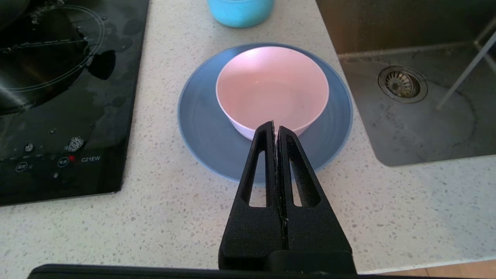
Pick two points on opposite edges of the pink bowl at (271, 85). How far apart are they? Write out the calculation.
Real span ≈ 8.5 cm
Opposite edges: (269, 46), (274, 120)
Span in pixels = √((274 − 269)² + (120 − 46)²) = 74 px
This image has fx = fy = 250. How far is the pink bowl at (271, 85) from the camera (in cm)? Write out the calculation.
Depth = focal length × real span / span in pixels = 250 × 8.5 / 74 = 28.7 cm
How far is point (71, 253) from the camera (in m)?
0.225
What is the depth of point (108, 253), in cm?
22.5
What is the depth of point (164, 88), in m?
0.314
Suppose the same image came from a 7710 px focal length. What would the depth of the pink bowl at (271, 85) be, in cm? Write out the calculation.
Depth = focal length × real span / span in pixels = 7710 × 8.5 / 74 = 885.6 cm
